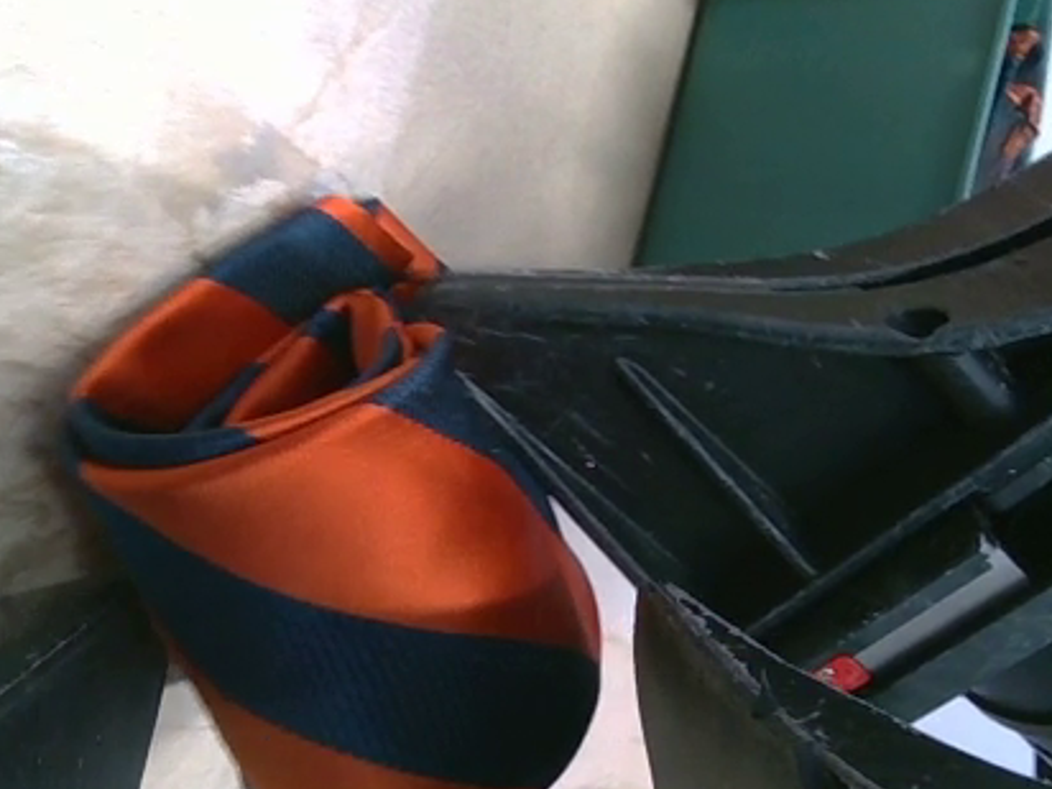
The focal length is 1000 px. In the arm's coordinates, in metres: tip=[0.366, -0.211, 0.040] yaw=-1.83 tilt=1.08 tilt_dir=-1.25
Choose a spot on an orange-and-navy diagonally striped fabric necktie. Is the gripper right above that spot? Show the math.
Orange-and-navy diagonally striped fabric necktie: at (340, 545)
Where the gripper would land: (395, 601)
Offset right in the picture ≈ -0.019 m
Offset up in the picture ≈ 0.018 m
Picture right, in the arm's axes = (cos(yaw), sin(yaw)) = (cos(-1.83), sin(-1.83)) = (-0.256, -0.967)
Picture up, in the arm's axes = (-sin(yaw), cos(yaw)) = (0.967, -0.256)
Move = offset right × picture right + offset up × picture up = -0.019 × (-0.256, -0.967) + 0.018 × (0.967, -0.256) = (0.022, 0.014) m
Target = tip + move = (0.366, -0.211) + (0.022, 0.014) = (0.388, -0.197) m
Distance to move = √(0.022² + 0.014²) = 0.026 m
Lined up (within 0.02 m)? 0.026 ≥ 0.02, so no
